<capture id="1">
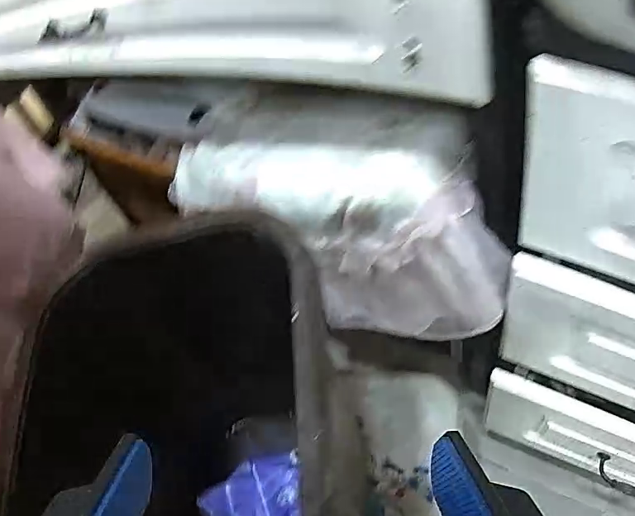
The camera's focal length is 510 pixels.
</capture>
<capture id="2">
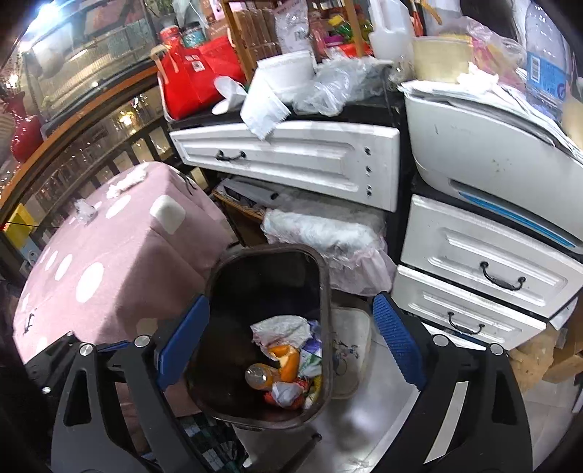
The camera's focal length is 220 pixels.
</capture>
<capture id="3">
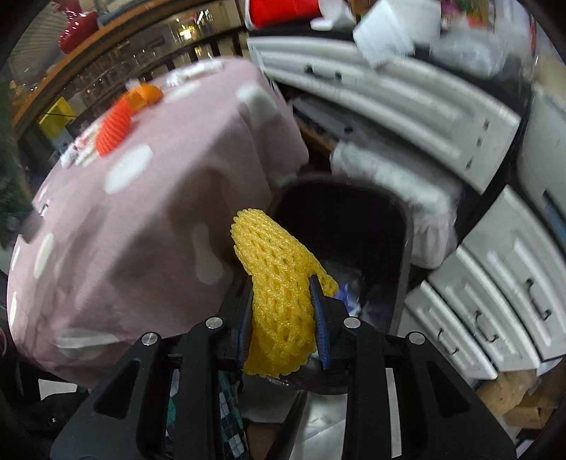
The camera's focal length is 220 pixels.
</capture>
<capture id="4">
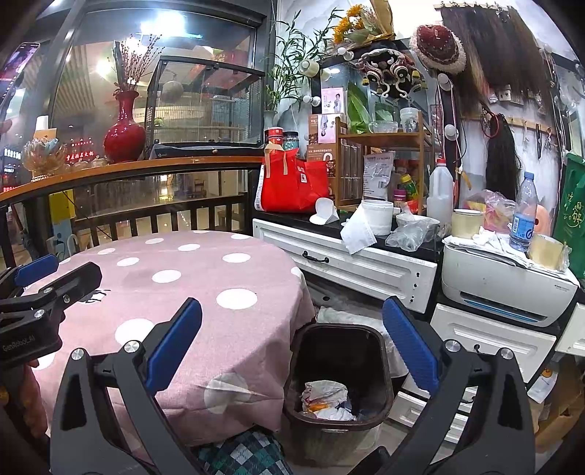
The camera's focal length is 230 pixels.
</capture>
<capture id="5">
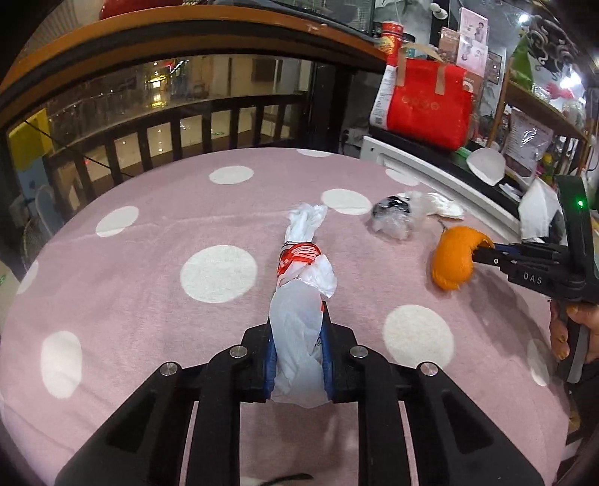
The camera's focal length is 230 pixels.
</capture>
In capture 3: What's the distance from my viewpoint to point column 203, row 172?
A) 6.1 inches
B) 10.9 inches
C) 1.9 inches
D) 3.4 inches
A) 6.1 inches

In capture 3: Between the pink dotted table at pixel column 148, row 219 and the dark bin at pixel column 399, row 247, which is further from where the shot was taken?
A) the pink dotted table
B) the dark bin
B) the dark bin

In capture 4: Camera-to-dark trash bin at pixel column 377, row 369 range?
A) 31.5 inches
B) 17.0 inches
B) 17.0 inches

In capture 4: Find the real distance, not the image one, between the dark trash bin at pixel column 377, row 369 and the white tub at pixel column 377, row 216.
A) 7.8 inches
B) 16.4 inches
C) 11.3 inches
B) 16.4 inches

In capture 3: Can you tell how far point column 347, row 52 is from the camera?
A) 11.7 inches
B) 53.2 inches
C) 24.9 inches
A) 11.7 inches

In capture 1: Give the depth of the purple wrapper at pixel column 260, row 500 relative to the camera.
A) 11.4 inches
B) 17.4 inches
B) 17.4 inches

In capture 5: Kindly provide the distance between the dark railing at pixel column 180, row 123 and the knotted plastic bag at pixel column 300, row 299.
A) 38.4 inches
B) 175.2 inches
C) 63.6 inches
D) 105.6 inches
A) 38.4 inches

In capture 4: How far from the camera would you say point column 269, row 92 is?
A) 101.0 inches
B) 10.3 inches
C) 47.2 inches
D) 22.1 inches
C) 47.2 inches

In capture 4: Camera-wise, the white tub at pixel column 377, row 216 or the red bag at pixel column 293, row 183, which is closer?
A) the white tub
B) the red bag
A) the white tub

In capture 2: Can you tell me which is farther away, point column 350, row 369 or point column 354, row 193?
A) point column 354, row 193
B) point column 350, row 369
B) point column 350, row 369

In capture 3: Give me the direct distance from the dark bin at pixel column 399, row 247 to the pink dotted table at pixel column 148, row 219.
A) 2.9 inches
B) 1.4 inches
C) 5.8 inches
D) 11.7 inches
D) 11.7 inches

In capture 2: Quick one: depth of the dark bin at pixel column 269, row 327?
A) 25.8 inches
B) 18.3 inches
B) 18.3 inches

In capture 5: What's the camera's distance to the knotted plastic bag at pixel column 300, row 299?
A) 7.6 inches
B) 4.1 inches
B) 4.1 inches

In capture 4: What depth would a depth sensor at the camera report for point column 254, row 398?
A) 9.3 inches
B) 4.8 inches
A) 9.3 inches

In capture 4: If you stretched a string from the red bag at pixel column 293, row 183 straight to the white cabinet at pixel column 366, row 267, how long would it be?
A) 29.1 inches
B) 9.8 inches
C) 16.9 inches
C) 16.9 inches

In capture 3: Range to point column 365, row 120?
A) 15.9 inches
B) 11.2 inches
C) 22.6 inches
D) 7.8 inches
C) 22.6 inches

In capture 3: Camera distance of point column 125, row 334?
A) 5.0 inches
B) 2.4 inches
A) 5.0 inches

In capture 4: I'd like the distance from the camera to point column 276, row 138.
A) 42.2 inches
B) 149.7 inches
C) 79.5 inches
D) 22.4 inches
A) 42.2 inches

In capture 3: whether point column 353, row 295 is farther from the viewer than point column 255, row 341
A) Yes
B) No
A) Yes

